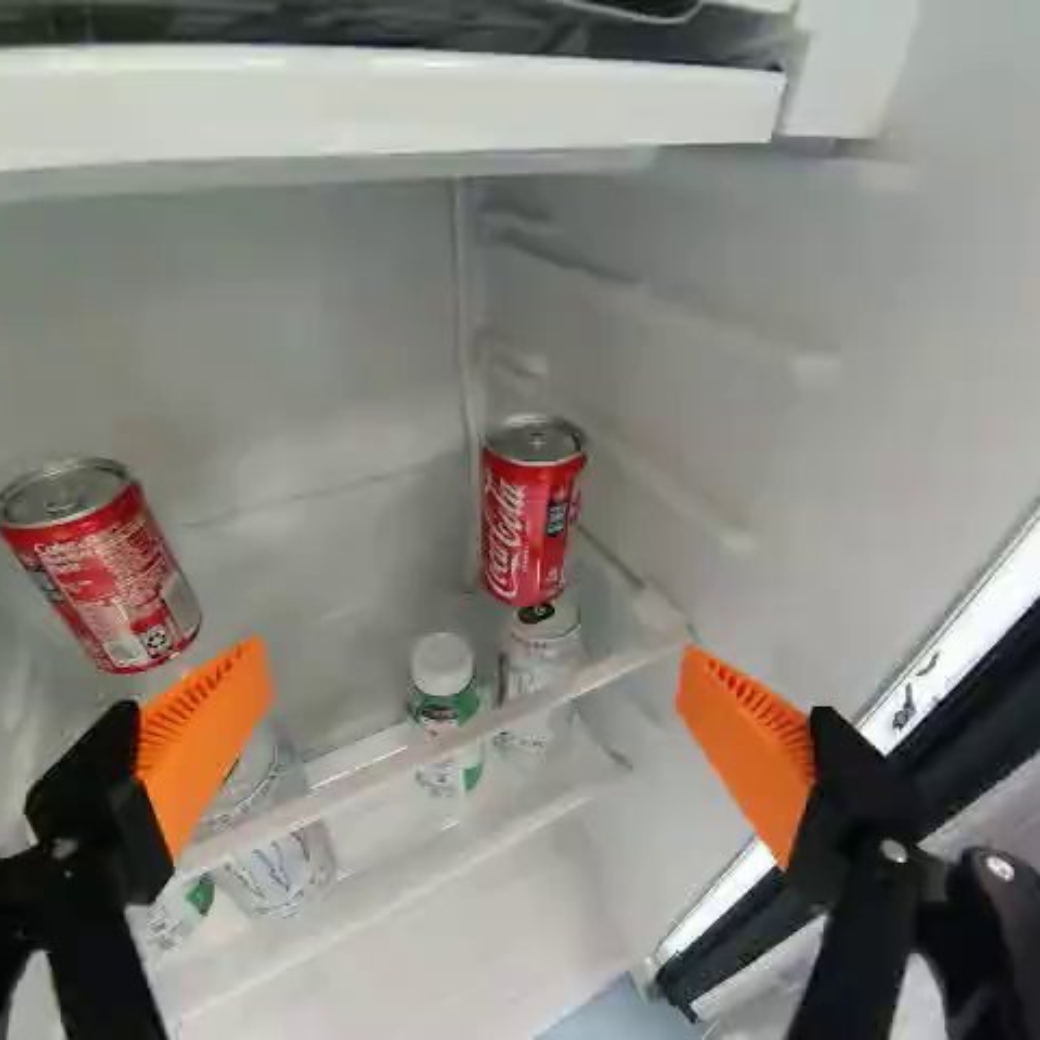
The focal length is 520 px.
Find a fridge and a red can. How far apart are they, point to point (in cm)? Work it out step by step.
Fridge: pixel (813, 250), depth: about 18.6 cm
Red can: pixel (76, 521), depth: about 22.1 cm
Gap across the image: about 31.1 cm
Depth gap = 22.1 - 18.6 = 3.5 cm
Distance = sqrt(gap across the image^2 + depth gap^2) = sqrt(31.1^2 + 3.5^2) = 31.3 cm
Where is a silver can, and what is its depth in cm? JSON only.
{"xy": [542, 644], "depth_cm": 32.5}
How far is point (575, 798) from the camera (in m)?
0.408
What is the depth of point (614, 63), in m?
0.115
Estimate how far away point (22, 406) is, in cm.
31.2
